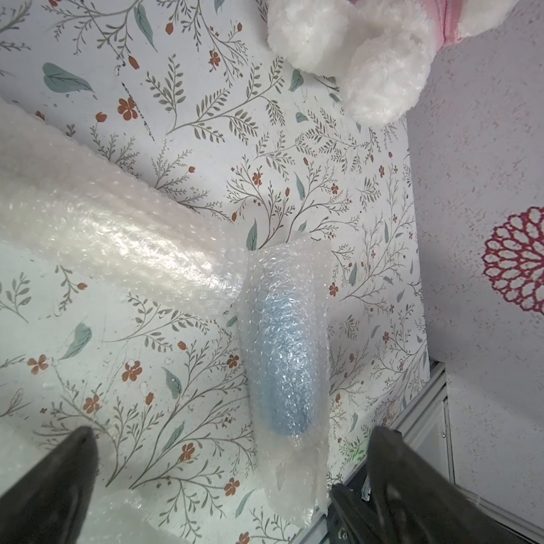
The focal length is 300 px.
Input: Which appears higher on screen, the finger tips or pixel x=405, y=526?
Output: the finger tips
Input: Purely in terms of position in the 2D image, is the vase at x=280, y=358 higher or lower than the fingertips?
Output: higher
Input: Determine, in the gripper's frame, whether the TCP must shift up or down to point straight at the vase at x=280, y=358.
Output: down
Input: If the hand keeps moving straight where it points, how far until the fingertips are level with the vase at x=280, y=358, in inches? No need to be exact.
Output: ~7 inches
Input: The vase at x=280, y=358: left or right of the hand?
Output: right
